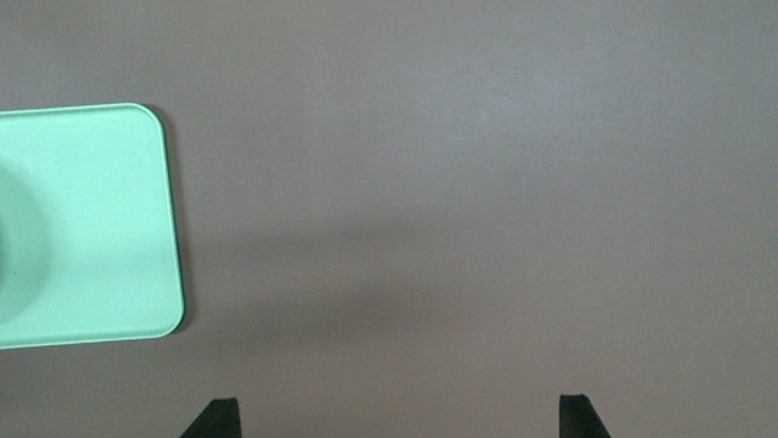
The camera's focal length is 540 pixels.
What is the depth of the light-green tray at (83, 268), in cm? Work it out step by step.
Actual size ≈ 26.5 cm
Edge pixels: (68, 108), (85, 341)
Apparent size = √((85 − 68)² + (341 − 108)²) = 234 px
Depth = focal length × actual size / apparent size = 540 × 26.5 / 234 = 61.2 cm
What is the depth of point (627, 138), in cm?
60.9
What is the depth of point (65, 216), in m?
0.61
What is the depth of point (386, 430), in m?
0.64
